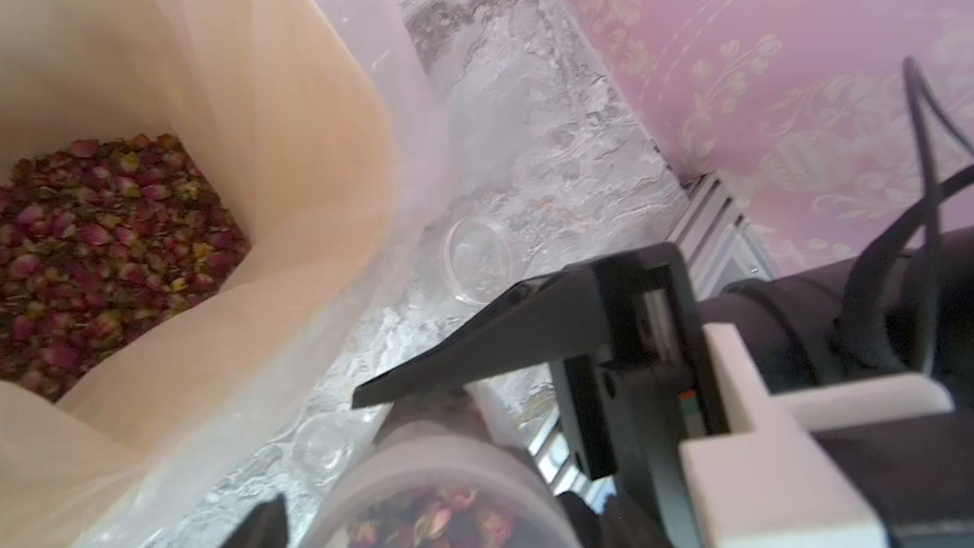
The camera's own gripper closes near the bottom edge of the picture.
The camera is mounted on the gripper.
What's the approach distance from the fingertips to the lined bin located at (348, 110)? Report lengths in centimetres.
Approximately 12.6 centimetres.
Sideways and up-down adjustment to point the claw at the lined bin located at (348, 110)? Report lengths in centimetres.
3.7 centimetres left and 4.4 centimetres up.
